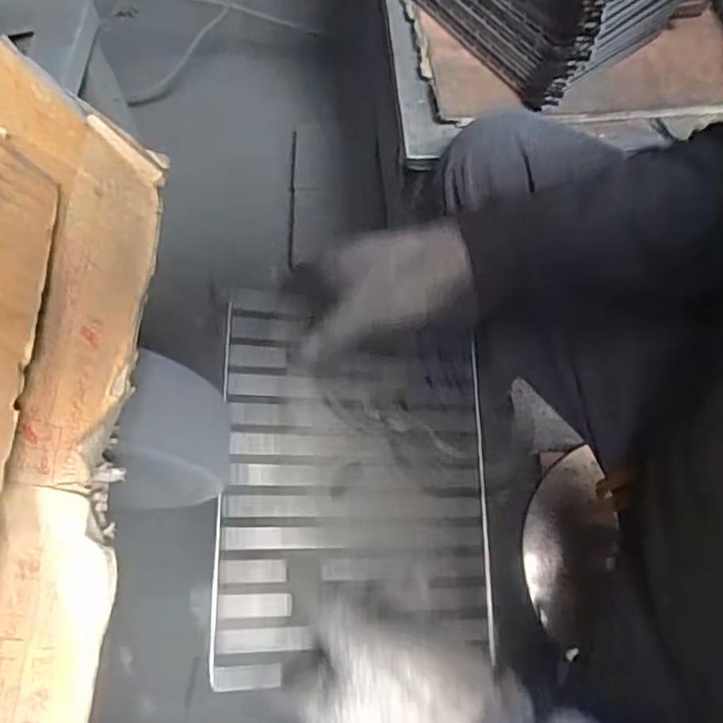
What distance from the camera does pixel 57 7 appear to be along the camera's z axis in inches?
32.18

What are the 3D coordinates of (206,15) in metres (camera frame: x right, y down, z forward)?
(-0.288, -0.644, 1.182)

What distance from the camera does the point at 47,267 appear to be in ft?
0.83

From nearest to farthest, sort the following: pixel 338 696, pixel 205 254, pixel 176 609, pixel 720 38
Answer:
pixel 338 696, pixel 720 38, pixel 176 609, pixel 205 254

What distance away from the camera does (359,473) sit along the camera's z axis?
0.43m

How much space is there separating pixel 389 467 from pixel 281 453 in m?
0.08

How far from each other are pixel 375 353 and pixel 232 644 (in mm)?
211

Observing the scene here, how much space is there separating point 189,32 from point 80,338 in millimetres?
1152

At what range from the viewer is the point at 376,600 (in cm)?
41.5

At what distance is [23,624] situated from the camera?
0.22 m

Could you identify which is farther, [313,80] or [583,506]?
[313,80]

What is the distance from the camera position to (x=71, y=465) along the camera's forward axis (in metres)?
0.25

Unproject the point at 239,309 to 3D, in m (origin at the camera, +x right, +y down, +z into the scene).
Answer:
(-0.085, -0.036, 0.442)

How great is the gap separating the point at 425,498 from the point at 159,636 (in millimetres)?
602

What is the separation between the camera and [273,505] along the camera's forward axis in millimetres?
415

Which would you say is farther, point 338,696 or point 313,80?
point 313,80

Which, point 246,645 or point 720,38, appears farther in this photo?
point 720,38

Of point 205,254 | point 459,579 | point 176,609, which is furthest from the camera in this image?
point 205,254

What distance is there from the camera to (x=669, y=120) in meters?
0.66

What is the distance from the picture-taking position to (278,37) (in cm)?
127.7

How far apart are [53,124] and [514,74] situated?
0.50 m

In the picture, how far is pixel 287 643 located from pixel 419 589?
0.09 metres

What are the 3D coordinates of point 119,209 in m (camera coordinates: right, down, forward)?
(-0.116, -0.073, 0.304)
